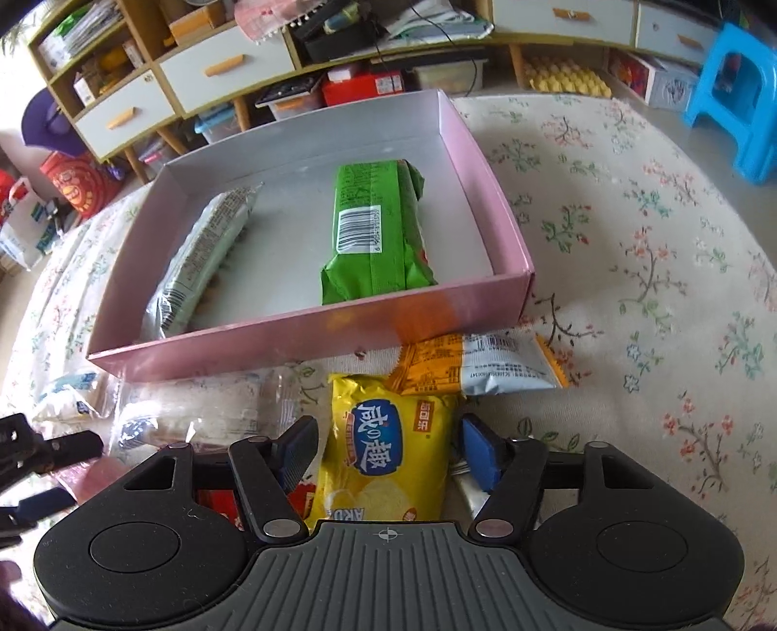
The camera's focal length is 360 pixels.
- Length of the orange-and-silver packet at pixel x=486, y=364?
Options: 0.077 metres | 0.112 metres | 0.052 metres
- 0.077 metres
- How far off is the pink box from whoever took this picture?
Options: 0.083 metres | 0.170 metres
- 0.170 metres
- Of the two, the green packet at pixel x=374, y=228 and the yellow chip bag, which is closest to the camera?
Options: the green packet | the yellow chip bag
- the yellow chip bag
